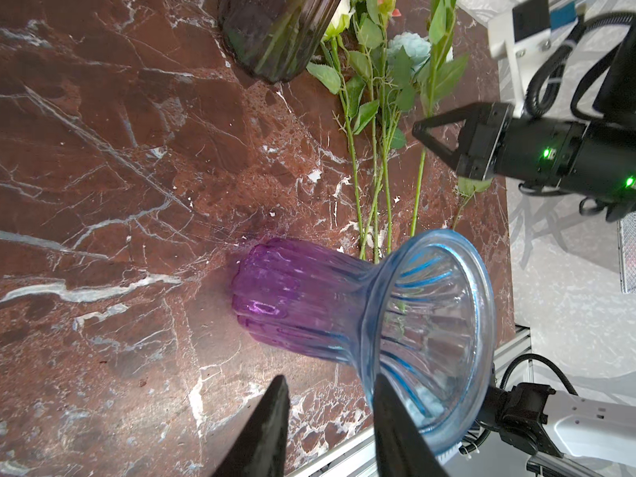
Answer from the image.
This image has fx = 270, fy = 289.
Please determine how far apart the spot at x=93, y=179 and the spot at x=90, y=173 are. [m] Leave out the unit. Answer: 0.005
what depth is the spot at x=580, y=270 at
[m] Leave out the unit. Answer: 0.592
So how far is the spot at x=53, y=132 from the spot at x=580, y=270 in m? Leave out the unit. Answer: 0.914
